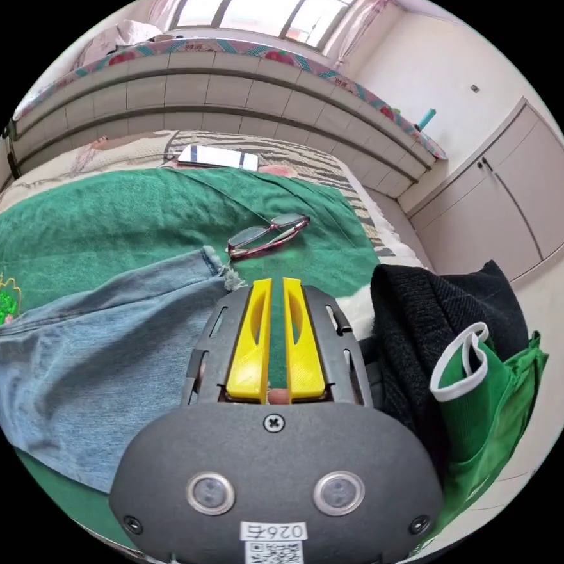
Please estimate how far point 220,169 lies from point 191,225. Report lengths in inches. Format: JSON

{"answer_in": 6.1}

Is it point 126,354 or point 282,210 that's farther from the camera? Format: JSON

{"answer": "point 282,210"}

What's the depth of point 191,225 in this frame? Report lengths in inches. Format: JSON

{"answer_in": 10.9}

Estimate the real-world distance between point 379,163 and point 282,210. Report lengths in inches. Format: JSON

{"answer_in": 65.3}

